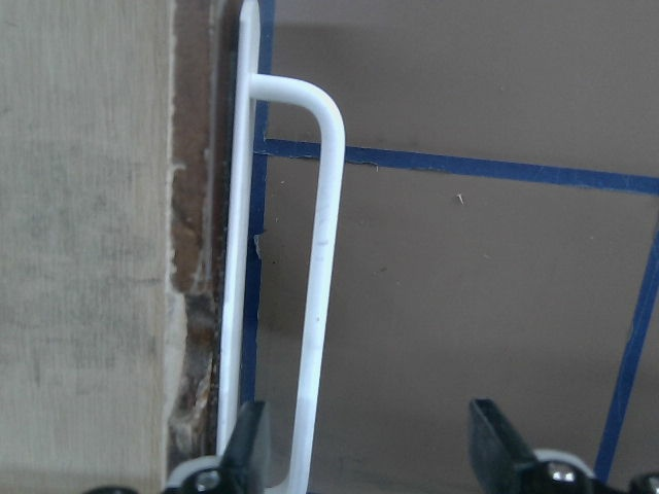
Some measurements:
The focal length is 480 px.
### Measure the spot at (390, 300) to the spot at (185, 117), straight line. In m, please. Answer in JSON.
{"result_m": 0.206}

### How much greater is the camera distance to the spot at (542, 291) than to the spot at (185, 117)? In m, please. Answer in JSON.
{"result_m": 0.170}

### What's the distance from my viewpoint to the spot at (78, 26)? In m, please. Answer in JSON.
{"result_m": 0.171}

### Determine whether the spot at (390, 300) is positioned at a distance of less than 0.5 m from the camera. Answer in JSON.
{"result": true}

